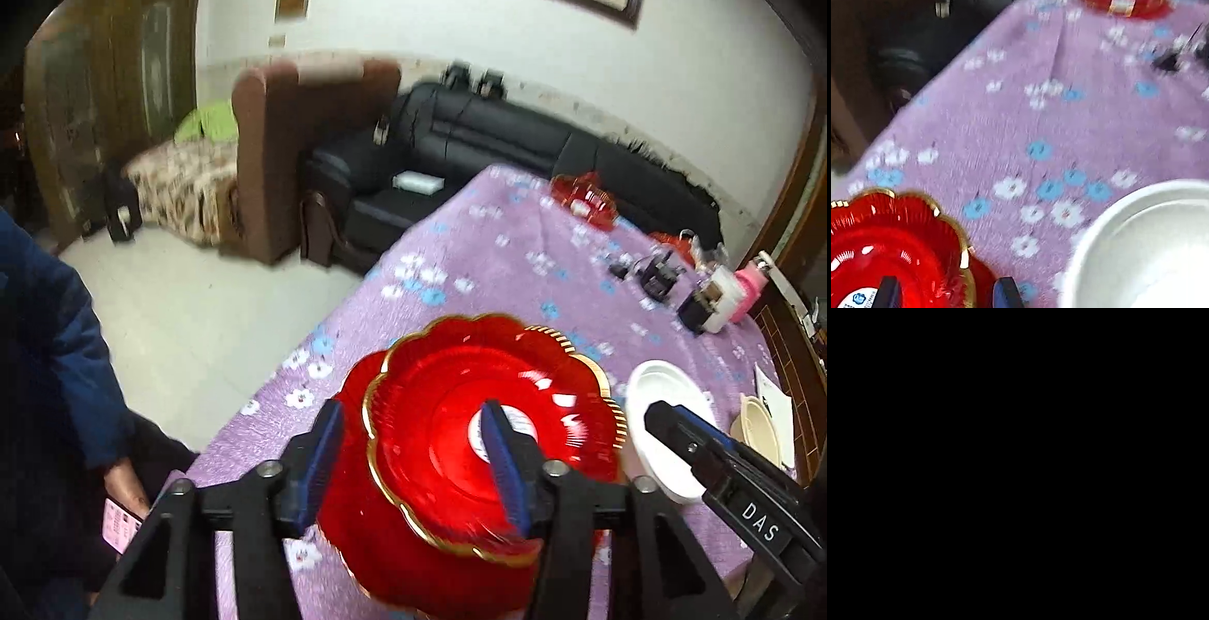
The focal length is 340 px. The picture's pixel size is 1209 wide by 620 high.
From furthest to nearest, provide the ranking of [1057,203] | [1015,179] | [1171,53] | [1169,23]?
1. [1169,23]
2. [1171,53]
3. [1015,179]
4. [1057,203]

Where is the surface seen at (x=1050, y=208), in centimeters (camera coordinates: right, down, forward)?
(2.5, 4.3, 26.9)

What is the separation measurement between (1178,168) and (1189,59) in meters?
0.20

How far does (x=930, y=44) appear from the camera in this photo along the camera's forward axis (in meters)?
1.27

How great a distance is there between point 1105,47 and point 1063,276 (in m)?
0.34

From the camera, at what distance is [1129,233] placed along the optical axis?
0.20m

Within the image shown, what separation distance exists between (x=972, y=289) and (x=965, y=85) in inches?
12.85

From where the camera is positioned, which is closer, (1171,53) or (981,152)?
(981,152)

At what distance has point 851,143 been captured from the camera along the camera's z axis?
1.42m

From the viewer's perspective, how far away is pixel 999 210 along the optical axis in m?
0.28

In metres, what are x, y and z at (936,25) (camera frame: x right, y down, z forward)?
(-0.334, -0.561, 1.360)

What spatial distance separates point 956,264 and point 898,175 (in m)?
0.19

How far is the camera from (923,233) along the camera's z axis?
7.37 inches

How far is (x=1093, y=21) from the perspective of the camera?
51.5cm

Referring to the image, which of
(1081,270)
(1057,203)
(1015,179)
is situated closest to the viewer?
(1081,270)

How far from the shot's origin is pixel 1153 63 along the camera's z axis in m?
0.39

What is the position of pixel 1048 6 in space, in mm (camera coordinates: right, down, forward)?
(64, -274, 592)

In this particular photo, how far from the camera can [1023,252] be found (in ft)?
0.80

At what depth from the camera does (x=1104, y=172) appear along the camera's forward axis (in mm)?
287

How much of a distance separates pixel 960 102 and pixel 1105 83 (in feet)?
0.57

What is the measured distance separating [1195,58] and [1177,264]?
1.003 ft

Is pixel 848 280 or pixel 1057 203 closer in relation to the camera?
pixel 848 280

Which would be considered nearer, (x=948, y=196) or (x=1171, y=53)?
(x=948, y=196)
